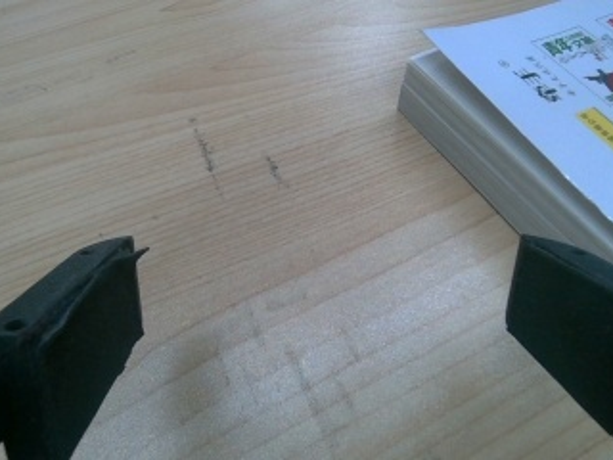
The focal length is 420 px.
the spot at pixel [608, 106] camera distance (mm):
134
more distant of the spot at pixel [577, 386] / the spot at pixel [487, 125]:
spot at pixel [487, 125]
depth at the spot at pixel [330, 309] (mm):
124
